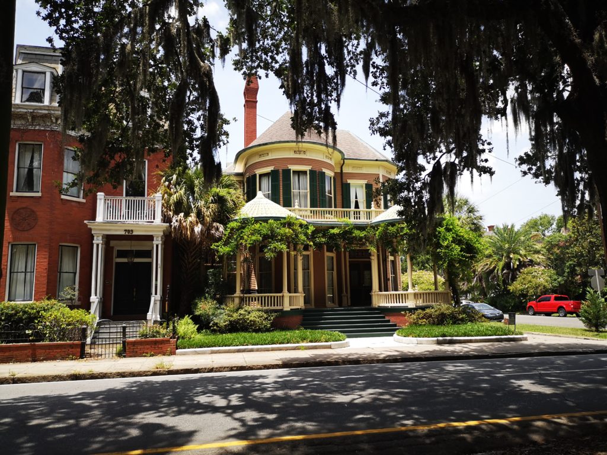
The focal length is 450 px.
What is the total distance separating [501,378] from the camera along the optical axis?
9.29 metres

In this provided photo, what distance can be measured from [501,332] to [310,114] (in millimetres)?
11838

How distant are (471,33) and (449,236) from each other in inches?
517

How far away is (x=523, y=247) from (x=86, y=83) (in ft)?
139

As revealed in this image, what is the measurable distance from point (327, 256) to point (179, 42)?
50.9 ft

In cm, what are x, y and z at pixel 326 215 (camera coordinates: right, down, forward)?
(114, -56, 2173)

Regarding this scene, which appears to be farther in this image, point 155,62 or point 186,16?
point 155,62

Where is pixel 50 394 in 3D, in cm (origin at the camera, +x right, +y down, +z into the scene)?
(-484, 320, 859)

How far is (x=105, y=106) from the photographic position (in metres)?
9.87

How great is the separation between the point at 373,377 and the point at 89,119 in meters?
8.62

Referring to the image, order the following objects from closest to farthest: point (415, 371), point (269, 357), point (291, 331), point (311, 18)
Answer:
point (311, 18) < point (415, 371) < point (269, 357) < point (291, 331)

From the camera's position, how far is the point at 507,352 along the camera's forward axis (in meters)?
13.3

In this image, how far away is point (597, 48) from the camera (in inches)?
292

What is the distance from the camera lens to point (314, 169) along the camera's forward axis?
23.1 metres

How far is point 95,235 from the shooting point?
18.0 metres

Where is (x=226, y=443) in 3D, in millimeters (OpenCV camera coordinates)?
(-904, 2526, 5238)

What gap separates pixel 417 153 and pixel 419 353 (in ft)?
19.8

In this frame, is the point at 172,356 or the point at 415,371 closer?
the point at 415,371

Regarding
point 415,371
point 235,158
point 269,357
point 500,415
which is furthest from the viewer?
point 235,158

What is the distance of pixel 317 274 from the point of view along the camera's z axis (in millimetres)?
22828

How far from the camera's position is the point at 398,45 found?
7.87 m

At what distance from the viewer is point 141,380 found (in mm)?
10156
